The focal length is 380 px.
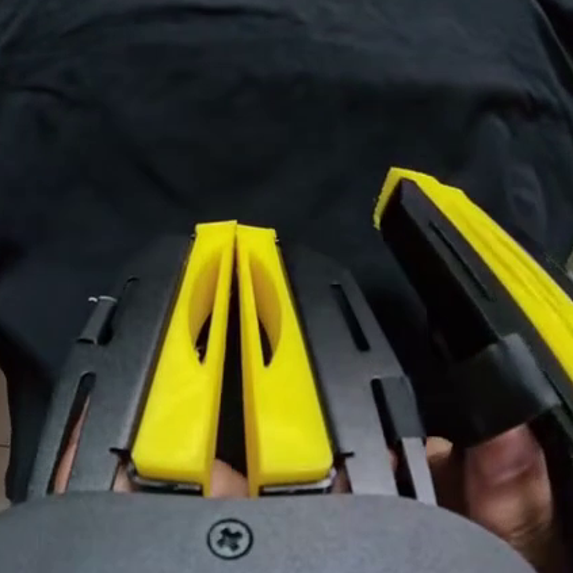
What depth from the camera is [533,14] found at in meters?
0.309

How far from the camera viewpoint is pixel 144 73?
0.229 m

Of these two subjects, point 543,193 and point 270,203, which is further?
point 543,193

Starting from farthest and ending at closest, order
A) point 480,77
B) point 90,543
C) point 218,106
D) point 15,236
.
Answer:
point 480,77, point 218,106, point 15,236, point 90,543

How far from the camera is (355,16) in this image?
0.269 m

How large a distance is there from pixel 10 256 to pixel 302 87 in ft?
0.766

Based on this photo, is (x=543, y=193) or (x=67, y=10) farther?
(x=543, y=193)

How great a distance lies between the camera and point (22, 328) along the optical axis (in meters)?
0.191

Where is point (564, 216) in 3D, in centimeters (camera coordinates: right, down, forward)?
(25.3, -5.7, 29.0)

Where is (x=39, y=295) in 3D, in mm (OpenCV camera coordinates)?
(-149, 8, 200)

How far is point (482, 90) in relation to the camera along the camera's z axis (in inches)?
10.89

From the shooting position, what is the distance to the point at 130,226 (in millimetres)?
223

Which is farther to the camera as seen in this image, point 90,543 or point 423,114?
point 423,114

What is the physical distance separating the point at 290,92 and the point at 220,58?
0.191 ft

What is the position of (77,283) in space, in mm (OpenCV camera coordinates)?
(-126, 0, 208)

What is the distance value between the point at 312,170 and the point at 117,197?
13.0 cm

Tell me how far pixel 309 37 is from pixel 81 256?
0.768 feet

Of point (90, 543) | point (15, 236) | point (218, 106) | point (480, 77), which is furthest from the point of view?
point (480, 77)

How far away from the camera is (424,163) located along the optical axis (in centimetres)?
26.1

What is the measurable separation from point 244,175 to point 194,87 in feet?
0.248

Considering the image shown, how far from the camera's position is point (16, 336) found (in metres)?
0.189

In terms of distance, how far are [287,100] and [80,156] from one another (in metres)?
0.149

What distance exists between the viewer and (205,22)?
0.794 ft
